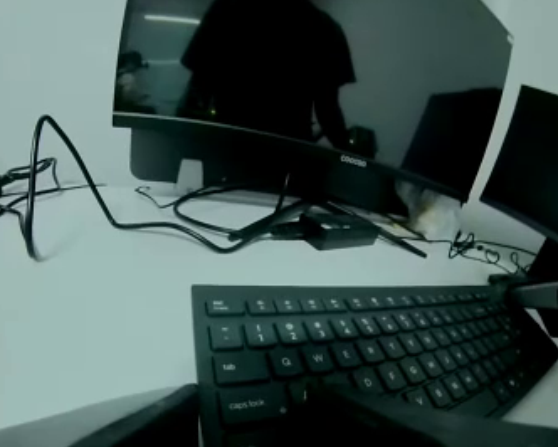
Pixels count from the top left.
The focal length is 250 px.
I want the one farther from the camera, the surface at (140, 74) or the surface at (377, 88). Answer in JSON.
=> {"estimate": "surface at (377, 88)"}
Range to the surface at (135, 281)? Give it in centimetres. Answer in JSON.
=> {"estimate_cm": 17.5}
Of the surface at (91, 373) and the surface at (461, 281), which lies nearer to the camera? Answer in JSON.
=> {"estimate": "surface at (91, 373)"}
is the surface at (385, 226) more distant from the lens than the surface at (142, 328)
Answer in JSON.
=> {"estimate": true}
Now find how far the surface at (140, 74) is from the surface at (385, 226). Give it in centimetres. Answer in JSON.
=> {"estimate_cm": 47.5}
